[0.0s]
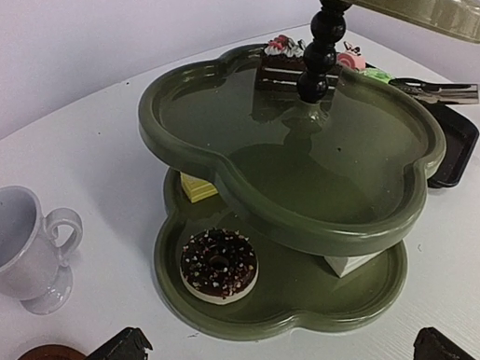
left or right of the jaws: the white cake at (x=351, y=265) Pretty sure it's right.
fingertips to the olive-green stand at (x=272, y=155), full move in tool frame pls You'd move 0.6 cm left, 2.0 cm up and 12.8 cm forward.
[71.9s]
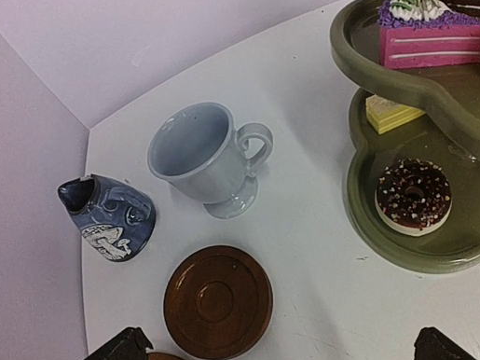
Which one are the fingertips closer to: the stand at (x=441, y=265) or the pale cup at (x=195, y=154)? That would be the stand.
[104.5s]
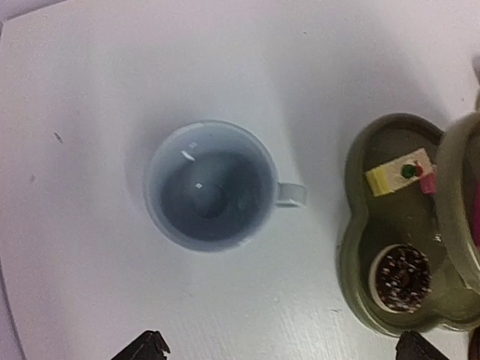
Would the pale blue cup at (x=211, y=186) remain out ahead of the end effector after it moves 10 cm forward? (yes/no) Yes
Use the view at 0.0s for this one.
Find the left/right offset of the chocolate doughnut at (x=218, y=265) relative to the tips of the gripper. Best guess: 5.4 cm left.
